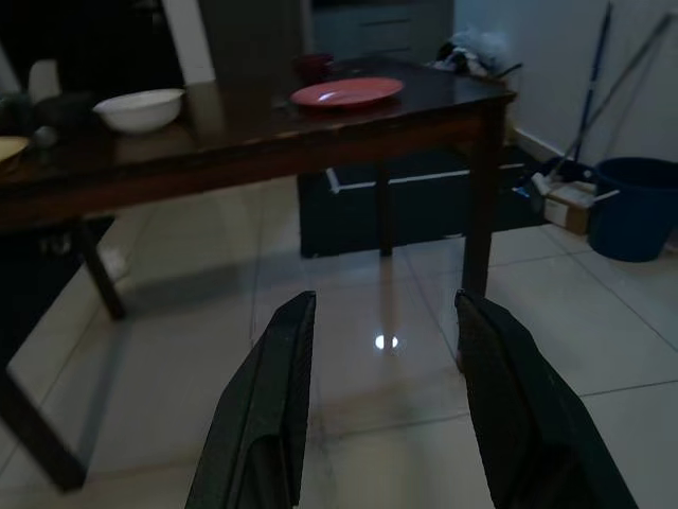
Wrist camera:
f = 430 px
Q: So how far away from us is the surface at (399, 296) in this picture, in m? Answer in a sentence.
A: Measured from the camera, the surface at (399, 296) is 1.314 metres away.
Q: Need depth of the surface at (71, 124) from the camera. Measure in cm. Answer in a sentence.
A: The surface at (71, 124) is at a depth of 78.7 centimetres.
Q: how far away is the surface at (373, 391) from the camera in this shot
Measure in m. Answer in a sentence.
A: The estimated depth of the surface at (373, 391) from the camera is 1.007 metres.
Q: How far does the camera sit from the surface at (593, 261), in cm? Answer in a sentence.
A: The range from the camera to the surface at (593, 261) is 137.0 centimetres.
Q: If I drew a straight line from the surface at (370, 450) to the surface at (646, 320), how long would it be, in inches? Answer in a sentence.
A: The real-world distance between the surface at (370, 450) and the surface at (646, 320) is approximately 31.7 inches.
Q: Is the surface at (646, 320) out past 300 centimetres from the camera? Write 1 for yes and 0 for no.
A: 0
